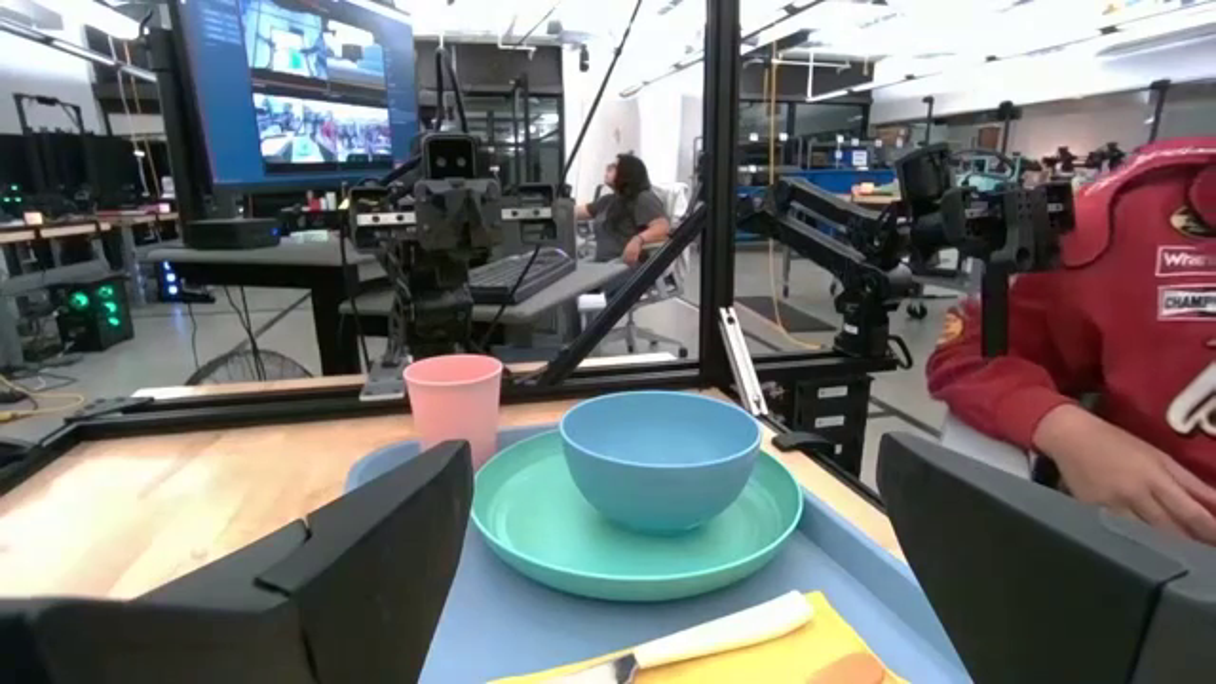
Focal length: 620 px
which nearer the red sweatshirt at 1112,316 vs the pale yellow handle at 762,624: pale yellow handle
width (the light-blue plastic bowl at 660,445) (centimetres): 12.3
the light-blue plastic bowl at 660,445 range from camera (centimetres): 50.5
